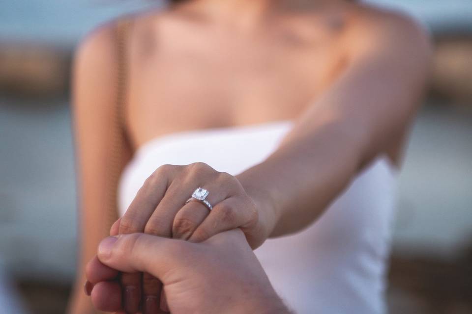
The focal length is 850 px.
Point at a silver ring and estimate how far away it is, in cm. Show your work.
Position in the image: (200, 197)
Opposite edges: (192, 193), (212, 206)
Apparent span = √((212 − 192)² + (206 − 193)²) = 24 px
Actual span ≈ 1.9 cm
Depth = focal length × actual span / apparent span = 850 × 1.9 / 24 = 67.3 cm
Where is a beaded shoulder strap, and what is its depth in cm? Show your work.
Position in the image: (119, 119)
Opposite edges: (107, 231), (126, 16)
Apparent span = √((126 − 107)² + (231 − 16)²) = 216 px
Actual span ≈ 28.0 cm
Depth = focal length × actual span / apparent span = 850 × 28.0 / 216 = 110.2 cm
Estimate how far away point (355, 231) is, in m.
1.032
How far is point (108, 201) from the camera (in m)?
1.070
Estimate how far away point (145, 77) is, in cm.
112.3
